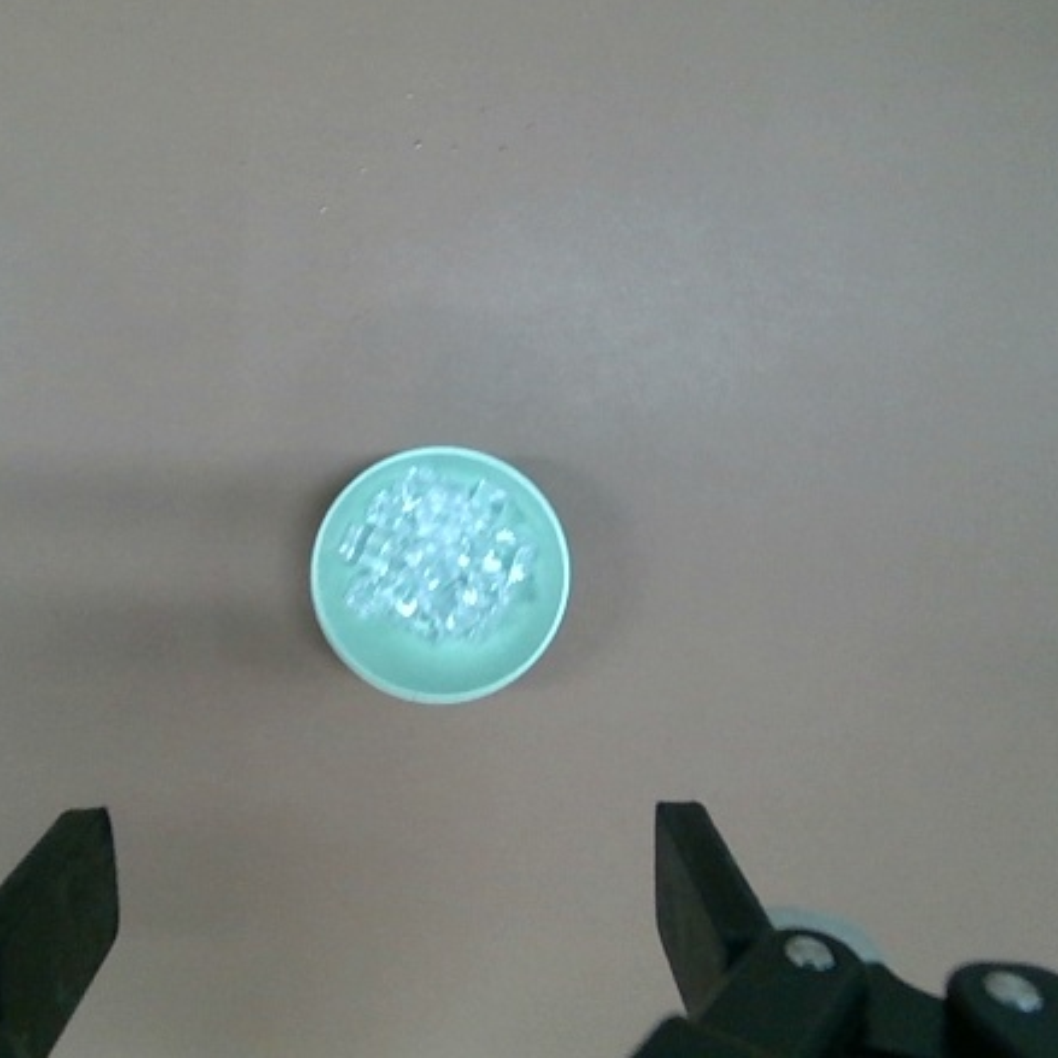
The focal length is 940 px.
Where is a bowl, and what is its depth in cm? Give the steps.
Pixel: (422, 671)
Opposite edges: (312, 574), (569, 574)
Size in pixels = 569 - 312 = 257 px
True size ≈ 13.6 cm
Depth = focal length × true size / size in pixels = 940 × 13.6 / 257 = 49.7 cm
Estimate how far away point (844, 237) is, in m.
0.52
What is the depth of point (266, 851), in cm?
55.6
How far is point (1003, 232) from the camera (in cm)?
51.6
